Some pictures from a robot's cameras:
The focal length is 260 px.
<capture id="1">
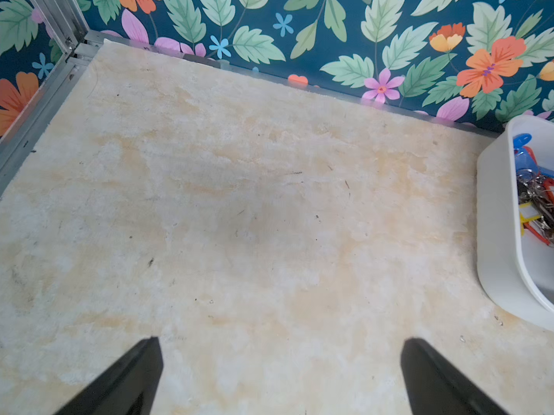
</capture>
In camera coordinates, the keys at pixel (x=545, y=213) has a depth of 33.0 cm.
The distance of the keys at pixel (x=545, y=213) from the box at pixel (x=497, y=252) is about 15.0 cm.
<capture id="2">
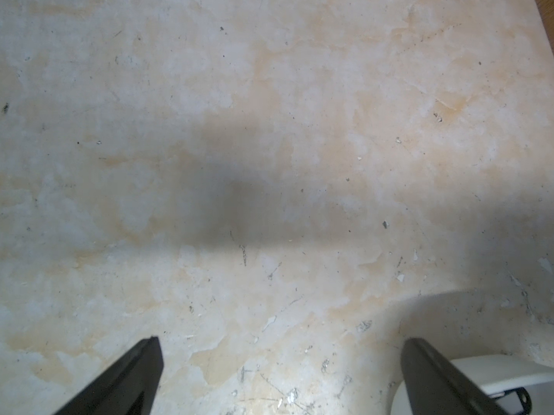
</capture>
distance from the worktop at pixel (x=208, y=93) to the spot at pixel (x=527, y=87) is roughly 35.0 cm
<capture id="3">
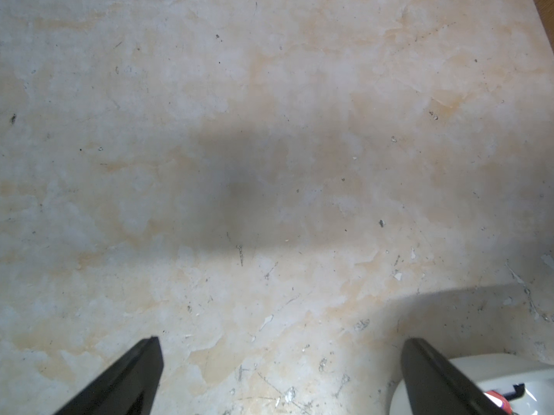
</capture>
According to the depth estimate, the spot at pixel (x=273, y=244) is 22.2 cm from the camera.
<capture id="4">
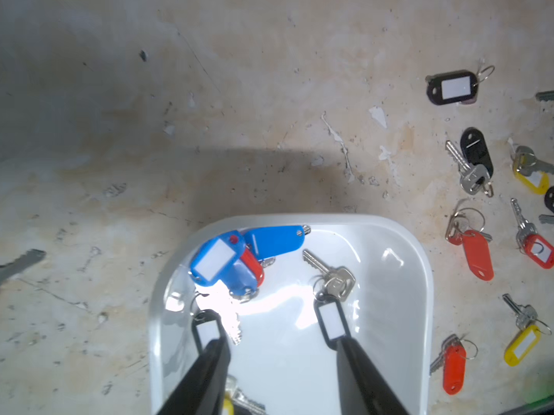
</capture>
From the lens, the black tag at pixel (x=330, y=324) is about 21.4 cm away.
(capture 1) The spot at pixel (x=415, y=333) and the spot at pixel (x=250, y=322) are 17.1 cm apart.
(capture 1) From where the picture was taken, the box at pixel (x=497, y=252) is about 26.2 cm away.
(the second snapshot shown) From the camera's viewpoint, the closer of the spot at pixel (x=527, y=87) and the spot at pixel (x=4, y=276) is the spot at pixel (x=4, y=276).
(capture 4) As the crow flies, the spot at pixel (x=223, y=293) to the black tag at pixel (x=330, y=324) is 9.2 cm.
